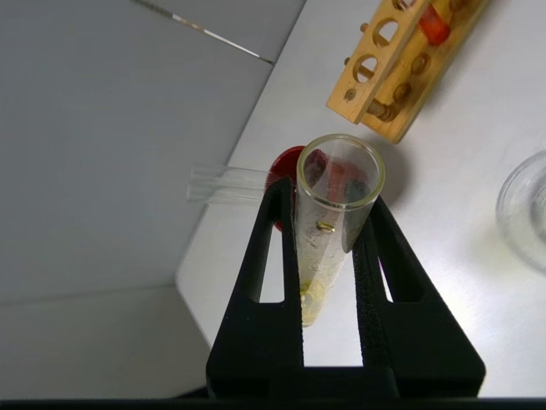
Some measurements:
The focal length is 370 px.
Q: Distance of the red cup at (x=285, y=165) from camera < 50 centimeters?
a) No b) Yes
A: b
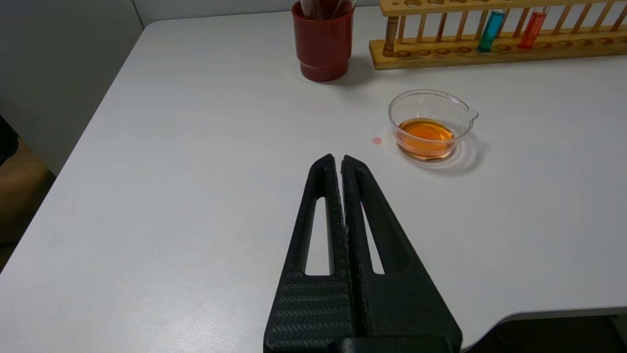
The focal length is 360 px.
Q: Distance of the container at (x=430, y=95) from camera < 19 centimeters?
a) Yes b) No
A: b
